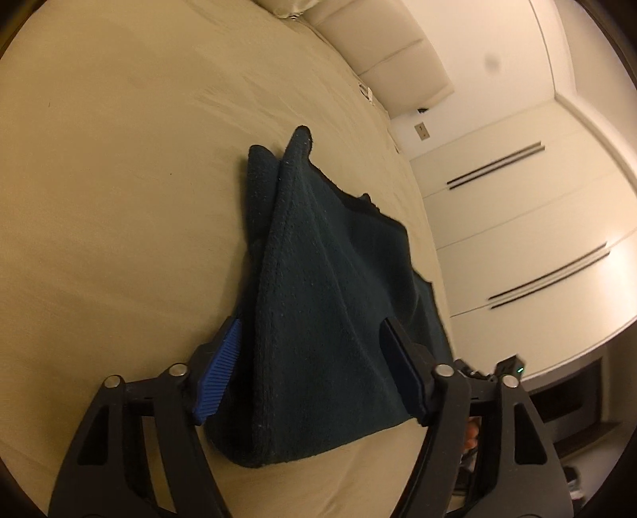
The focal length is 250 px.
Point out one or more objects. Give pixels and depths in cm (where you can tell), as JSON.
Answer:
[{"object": "beige bed", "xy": [120, 199], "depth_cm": 10.3}, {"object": "dark teal knitted garment", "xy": [322, 303]}]

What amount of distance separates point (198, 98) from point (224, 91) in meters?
0.047

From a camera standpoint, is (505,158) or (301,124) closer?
(301,124)

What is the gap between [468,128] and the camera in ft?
5.724

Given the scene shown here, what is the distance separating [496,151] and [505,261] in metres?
0.979

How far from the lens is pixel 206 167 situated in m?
0.163

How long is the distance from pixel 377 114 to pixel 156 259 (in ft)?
4.221

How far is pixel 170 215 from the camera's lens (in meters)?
0.129

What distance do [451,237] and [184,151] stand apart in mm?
1830

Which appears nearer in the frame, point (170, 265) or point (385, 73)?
point (170, 265)

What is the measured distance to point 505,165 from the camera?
149.1 centimetres

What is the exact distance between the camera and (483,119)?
5.323ft

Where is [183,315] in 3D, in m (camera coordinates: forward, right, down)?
(0.117, -0.069, 0.029)

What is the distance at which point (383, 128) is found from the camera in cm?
100.8

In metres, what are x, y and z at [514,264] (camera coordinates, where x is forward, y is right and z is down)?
(1.327, 1.397, 0.031)

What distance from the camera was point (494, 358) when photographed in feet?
4.130

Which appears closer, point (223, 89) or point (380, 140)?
point (223, 89)

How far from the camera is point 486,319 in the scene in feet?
4.477
